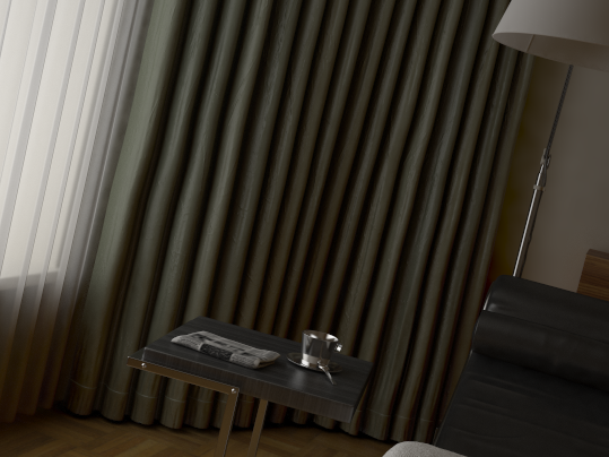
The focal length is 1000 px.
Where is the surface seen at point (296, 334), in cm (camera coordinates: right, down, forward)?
(-3, 39, 368)

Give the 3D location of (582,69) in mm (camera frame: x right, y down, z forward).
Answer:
(1113, -637, 3987)

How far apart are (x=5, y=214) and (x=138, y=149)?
60cm

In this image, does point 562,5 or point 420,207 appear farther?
point 420,207

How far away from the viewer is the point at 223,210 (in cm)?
333

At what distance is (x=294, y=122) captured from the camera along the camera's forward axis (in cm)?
341

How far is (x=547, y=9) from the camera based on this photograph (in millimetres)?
2059

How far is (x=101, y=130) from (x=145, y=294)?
1.86 feet

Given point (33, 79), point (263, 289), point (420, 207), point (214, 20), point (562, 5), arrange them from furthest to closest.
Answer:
point (420, 207)
point (263, 289)
point (214, 20)
point (33, 79)
point (562, 5)

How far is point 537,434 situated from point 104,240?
1490 mm

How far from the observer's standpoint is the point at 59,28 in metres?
2.79

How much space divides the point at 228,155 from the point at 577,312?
1.22 metres

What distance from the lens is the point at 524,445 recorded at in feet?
8.99

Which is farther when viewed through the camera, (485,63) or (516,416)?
(485,63)

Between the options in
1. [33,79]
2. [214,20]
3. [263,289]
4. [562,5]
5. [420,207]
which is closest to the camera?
[562,5]

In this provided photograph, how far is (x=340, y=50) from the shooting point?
11.5 ft

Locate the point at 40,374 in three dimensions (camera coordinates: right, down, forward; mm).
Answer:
(-824, 455, 3121)

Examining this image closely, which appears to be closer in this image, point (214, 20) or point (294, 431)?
point (214, 20)

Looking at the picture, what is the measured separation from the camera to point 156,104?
3.19m

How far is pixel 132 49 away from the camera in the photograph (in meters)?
3.18

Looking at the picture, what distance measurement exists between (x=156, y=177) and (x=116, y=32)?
1.67 feet

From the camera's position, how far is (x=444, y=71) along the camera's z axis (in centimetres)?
367

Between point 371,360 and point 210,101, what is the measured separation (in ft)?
3.89
